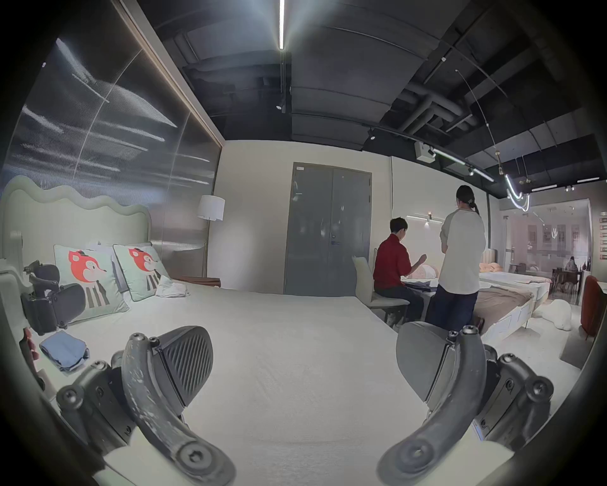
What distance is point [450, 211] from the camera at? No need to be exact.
approximately 3.1 metres

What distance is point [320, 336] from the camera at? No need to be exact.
approximately 0.7 metres

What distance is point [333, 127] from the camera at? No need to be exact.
approximately 2.4 metres

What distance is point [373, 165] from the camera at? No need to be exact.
approximately 3.0 metres

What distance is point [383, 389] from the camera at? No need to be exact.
approximately 0.4 metres

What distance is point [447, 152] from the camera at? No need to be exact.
approximately 2.2 metres

